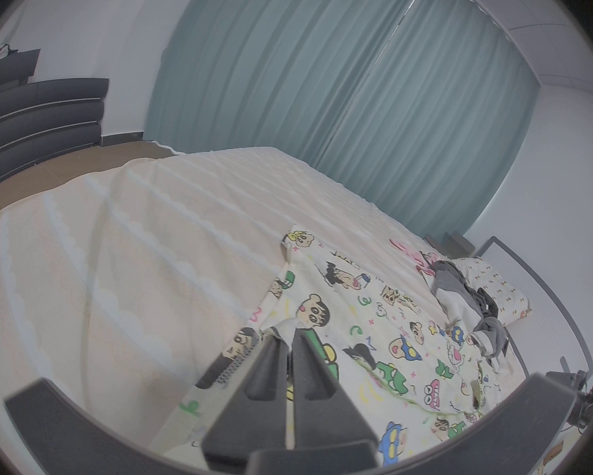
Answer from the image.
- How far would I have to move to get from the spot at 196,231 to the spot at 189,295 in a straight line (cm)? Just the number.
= 9.4
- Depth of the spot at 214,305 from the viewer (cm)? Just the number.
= 14.6
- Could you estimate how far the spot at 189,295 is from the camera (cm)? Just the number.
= 13.9
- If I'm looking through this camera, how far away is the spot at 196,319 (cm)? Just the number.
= 12.6
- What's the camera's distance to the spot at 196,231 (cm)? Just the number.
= 20.5
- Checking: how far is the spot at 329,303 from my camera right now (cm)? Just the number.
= 20.7
